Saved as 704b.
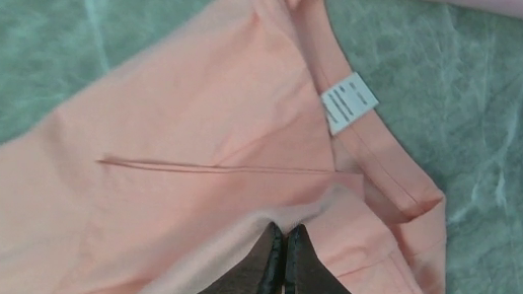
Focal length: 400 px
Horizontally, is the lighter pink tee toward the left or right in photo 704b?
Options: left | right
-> left
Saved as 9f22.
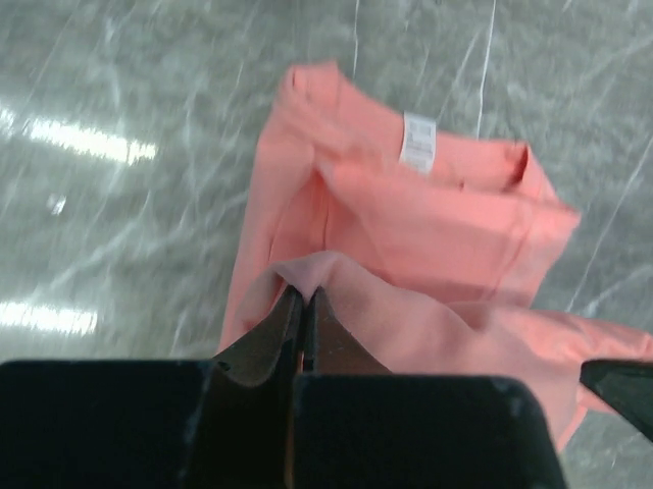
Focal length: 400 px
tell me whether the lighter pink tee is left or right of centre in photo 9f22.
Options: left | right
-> right
